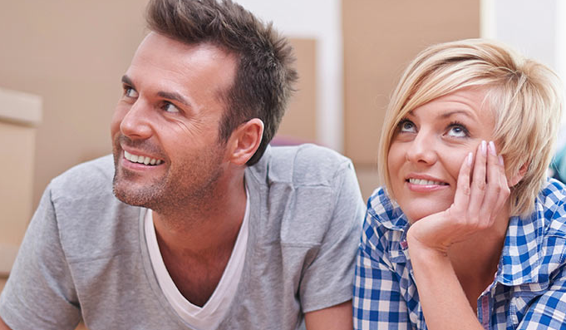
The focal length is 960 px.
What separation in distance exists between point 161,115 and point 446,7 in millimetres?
1628

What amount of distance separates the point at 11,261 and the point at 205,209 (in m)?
0.96

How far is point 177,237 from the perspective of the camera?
1.49 m

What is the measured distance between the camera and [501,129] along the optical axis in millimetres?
1287

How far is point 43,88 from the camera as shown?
2641 millimetres

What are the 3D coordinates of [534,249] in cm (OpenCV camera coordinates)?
(33, 11, 126)

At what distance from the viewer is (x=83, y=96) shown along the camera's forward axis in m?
2.68

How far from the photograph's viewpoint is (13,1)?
8.66ft

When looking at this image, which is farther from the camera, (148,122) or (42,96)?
(42,96)

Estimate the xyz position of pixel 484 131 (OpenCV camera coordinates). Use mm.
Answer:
(273, -45, 1292)

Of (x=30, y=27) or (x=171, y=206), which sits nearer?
(x=171, y=206)

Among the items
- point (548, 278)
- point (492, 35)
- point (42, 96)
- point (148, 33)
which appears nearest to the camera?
point (548, 278)

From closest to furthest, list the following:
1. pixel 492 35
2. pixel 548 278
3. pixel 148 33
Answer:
pixel 548 278
pixel 148 33
pixel 492 35

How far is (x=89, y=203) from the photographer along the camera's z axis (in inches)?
60.4

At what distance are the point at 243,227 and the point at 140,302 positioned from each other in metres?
0.20

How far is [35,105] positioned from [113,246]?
97 cm

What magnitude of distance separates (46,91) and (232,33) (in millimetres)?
1306

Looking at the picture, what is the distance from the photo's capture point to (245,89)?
1495 millimetres

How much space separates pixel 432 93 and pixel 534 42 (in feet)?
7.71

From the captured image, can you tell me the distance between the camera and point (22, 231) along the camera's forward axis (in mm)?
2333

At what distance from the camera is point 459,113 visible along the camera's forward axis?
129 centimetres

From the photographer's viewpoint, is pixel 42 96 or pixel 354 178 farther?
pixel 42 96

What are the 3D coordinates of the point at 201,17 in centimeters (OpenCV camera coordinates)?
(-12, -22, 143)
